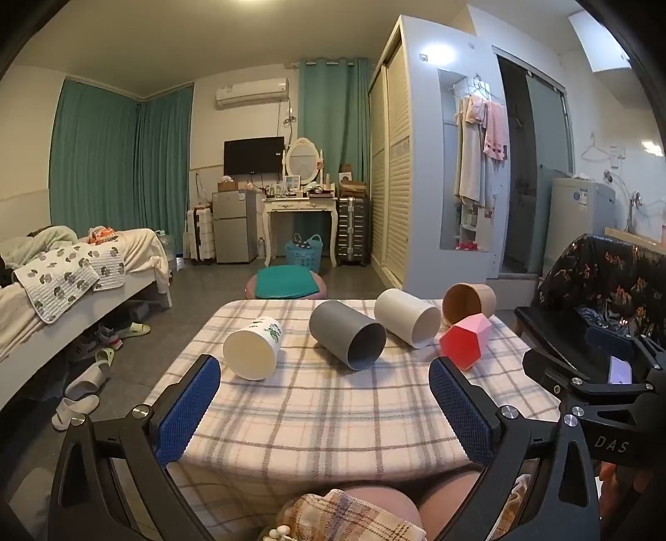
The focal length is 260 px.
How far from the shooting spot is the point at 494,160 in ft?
3.88

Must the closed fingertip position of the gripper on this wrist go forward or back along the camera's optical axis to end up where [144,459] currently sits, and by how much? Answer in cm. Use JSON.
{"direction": "back", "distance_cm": 8.7}

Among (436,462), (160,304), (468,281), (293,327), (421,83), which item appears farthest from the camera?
(160,304)

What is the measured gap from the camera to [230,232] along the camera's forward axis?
8.636ft

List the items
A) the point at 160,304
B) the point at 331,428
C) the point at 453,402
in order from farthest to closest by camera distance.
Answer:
the point at 160,304
the point at 331,428
the point at 453,402

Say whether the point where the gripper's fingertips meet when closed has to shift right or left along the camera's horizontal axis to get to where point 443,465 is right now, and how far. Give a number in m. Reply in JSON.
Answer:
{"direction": "right", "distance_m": 0.117}

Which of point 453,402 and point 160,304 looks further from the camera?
point 160,304

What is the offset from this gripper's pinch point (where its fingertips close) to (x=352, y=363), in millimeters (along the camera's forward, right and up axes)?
(206, 40, -72)

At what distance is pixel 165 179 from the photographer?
2794 mm

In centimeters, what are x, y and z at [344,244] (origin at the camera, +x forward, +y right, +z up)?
(259.7, 21.3, 41.6)

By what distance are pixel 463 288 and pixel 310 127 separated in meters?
2.82

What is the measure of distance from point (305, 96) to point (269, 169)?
1.01 metres

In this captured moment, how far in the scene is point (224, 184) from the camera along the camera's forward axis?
248.9cm

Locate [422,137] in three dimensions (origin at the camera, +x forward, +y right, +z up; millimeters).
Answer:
(1214, 568, 843)

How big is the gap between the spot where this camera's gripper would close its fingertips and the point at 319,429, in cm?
15.8

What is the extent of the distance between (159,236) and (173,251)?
0.29 m

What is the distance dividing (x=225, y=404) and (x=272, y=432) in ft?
0.24

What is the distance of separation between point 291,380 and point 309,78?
3248mm

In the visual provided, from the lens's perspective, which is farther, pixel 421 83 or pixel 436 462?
pixel 421 83

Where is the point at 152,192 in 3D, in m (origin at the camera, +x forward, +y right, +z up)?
(2.838, -2.405, 1.300)

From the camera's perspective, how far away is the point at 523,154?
191.1 cm

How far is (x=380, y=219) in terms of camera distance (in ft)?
7.67

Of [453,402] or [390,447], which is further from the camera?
[390,447]

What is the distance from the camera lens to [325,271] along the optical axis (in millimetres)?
2513

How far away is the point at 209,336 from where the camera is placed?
41.1cm

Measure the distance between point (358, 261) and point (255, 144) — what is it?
5.897 feet

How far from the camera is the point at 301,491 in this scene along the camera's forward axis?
19.1cm
